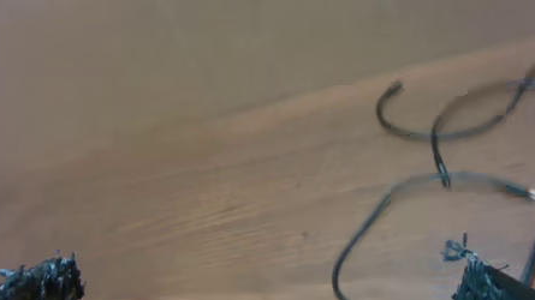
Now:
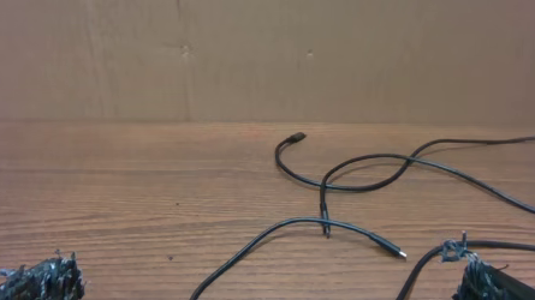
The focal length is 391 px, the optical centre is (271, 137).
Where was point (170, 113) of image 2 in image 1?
[265, 94]
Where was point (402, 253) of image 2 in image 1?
[532, 192]
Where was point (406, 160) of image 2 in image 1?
[519, 85]
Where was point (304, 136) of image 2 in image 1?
[401, 84]
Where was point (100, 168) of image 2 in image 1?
[222, 163]
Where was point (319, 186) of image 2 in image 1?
[429, 137]
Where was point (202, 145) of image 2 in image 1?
[304, 119]
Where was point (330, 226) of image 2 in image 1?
[448, 178]
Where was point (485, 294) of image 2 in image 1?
on the gripper
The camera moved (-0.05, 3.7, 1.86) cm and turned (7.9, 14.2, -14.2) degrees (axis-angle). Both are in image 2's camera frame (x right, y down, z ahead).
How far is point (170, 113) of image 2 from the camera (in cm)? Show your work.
Match in image 1: (265, 94)
Lens distortion: small
Corrected for the turn = (265, 94) rotated by (-7.9, -14.2, 14.2) degrees = (171, 135)
Parallax in y = 135 - 113 = 22 px
Pixels from centre = 135 - 137 = -2 px
Depth = (focal length × move down - pixels from centre × move ahead) / parallax = (391 × 3.7 - (-2) × 1.86) / 22 = (1446.7 - (-3.72)) / 22 = 1450.42 / 22 = 65.9 cm
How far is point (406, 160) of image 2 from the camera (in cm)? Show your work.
Match in image 1: (519, 85)
Lens distortion: small
Corrected for the turn = (519, 85) rotated by (-7.9, -14.2, 14.2) degrees = (398, 186)
Parallax in y = 186 - 160 = 26 px
Pixels from centre = 186 - 137 = 49 px
Depth = (focal length × move down - pixels from centre × move ahead) / parallax = (391 × 3.7 - 49 × 1.86) / 26 = (1446.7 - 91.14) / 26 = 1355.56 / 26 = 52.1 cm
